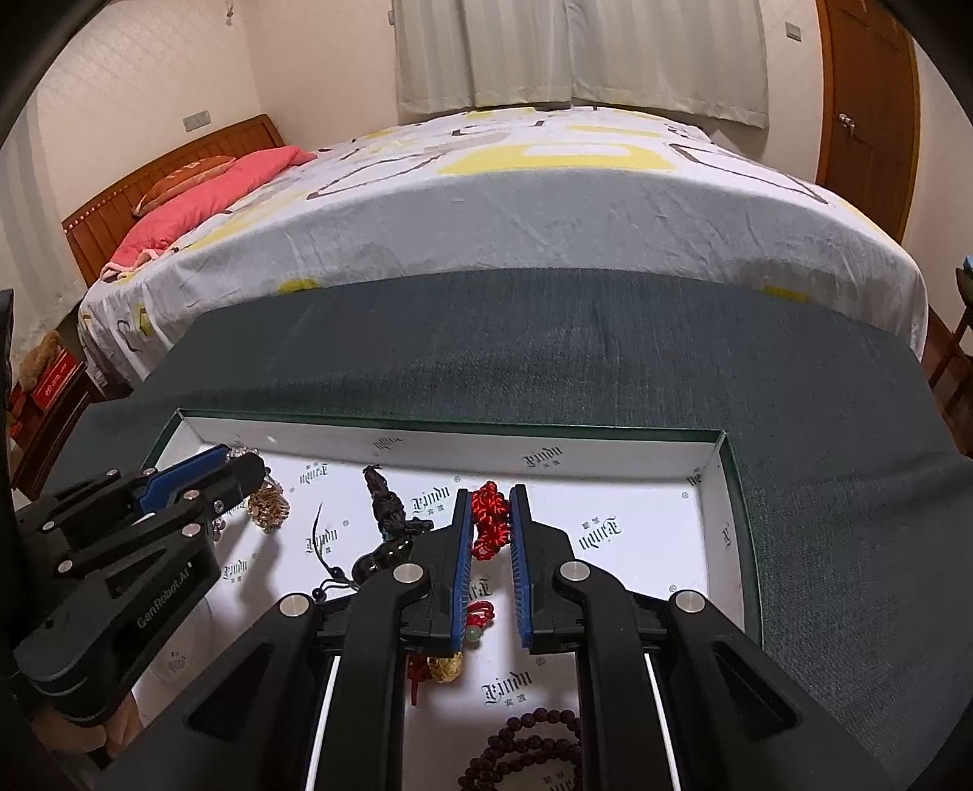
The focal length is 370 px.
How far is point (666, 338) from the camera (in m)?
0.246
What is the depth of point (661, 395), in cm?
21.0
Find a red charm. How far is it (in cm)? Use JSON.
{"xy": [491, 512], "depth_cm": 11.9}
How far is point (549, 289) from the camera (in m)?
0.306
